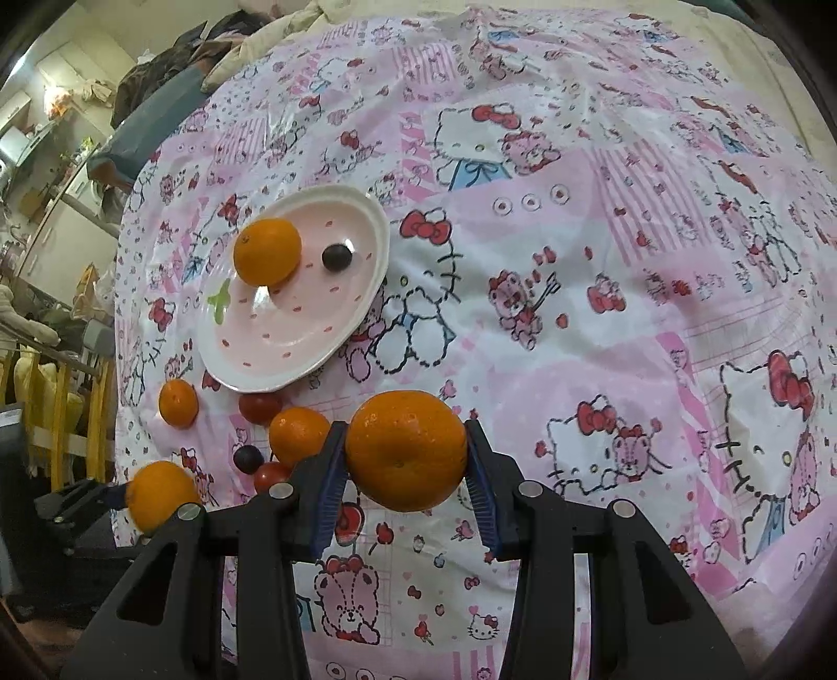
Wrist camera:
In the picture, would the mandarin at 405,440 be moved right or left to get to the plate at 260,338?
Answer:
left
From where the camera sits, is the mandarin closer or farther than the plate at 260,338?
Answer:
closer
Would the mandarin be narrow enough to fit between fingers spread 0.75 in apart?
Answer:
no
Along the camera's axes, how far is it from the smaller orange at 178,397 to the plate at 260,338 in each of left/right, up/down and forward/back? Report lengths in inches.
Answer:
3.1 to the right; 2.1 up; 1.0 forward
